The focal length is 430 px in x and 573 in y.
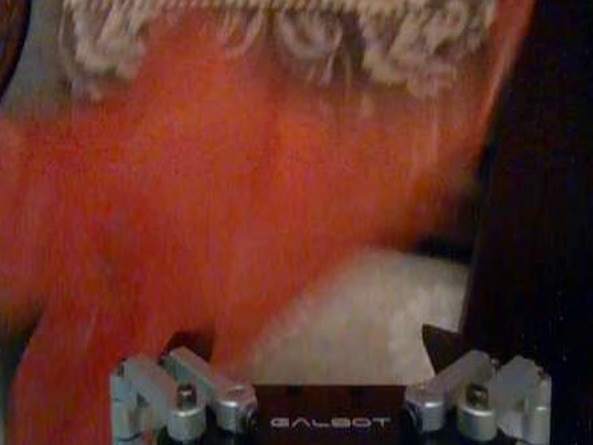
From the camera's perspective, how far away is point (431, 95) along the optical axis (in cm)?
84.2

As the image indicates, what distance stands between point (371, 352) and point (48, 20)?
2.909 ft

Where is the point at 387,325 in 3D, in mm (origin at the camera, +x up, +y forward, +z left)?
(-154, 876, -180)

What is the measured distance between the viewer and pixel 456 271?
1033 millimetres

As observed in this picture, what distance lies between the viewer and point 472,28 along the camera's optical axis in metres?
0.82

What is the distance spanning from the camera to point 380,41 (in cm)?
83.6

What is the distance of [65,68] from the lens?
92.2cm

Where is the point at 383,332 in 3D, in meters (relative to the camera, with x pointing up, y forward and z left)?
(-0.160, 0.854, -0.167)

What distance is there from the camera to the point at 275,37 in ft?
2.80

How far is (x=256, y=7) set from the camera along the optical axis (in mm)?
852

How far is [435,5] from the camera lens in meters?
0.84

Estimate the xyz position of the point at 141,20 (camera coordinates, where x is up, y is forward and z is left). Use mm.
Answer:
(312, 875, 320)

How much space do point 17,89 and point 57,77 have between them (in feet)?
0.37

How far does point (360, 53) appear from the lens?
0.84 meters
